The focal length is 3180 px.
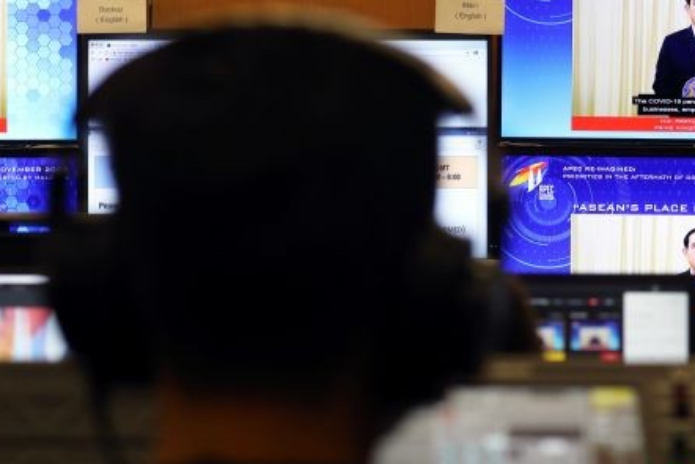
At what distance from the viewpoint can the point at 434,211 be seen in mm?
1760

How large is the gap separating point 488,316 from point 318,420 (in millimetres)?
580

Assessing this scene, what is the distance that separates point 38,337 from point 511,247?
5.22m

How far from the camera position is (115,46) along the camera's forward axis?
1016 cm

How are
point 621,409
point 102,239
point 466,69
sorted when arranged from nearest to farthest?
point 102,239
point 621,409
point 466,69

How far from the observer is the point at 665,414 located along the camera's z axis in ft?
10.7

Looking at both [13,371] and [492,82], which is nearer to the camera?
[13,371]

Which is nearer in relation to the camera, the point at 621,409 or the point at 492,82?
the point at 621,409

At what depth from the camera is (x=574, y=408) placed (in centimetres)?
326

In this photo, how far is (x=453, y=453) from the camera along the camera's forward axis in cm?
326

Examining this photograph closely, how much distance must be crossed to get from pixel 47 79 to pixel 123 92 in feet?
27.8

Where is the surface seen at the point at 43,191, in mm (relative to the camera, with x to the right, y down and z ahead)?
(-974, -131, 10167)

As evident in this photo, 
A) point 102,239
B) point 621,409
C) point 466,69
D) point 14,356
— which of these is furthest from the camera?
point 466,69

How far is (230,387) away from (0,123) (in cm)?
864

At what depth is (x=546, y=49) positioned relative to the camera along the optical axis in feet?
33.1

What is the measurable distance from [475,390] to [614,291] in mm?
1937

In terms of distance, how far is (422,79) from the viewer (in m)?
1.78

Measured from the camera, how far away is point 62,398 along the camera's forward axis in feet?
10.9

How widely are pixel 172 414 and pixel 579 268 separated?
8647mm

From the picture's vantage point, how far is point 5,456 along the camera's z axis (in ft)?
10.6

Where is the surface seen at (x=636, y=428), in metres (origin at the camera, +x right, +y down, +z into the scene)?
(0.29, 0.20, 3.24)

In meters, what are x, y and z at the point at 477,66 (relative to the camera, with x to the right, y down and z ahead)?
(0.41, -0.52, 10.07)

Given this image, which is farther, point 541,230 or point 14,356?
point 541,230
